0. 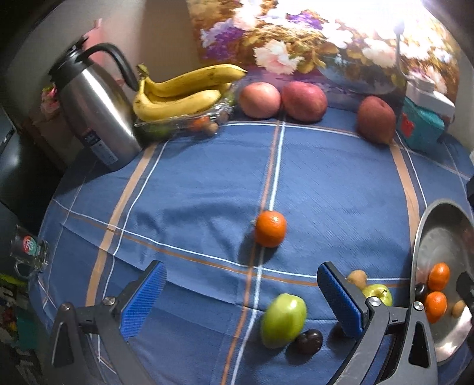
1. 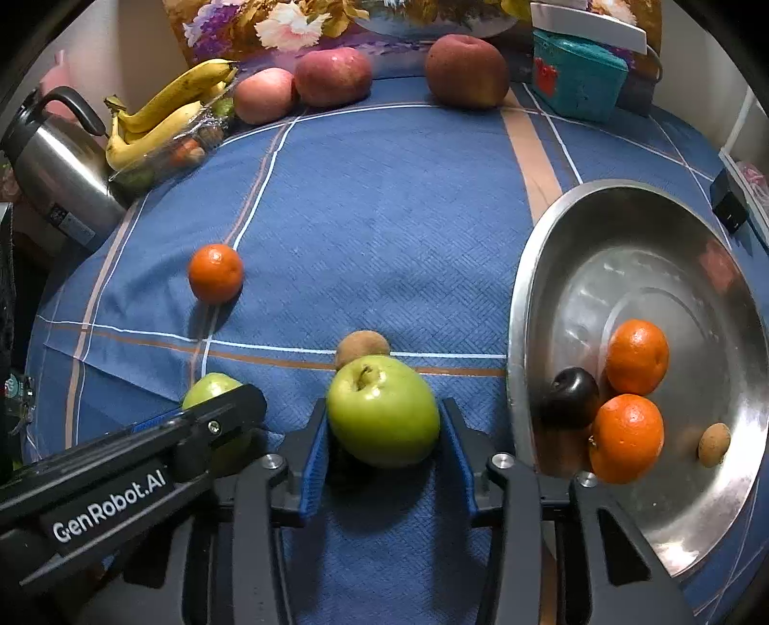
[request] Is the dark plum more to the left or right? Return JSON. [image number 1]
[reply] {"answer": "right"}
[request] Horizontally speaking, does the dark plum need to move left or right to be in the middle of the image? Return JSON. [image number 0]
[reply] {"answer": "left"}
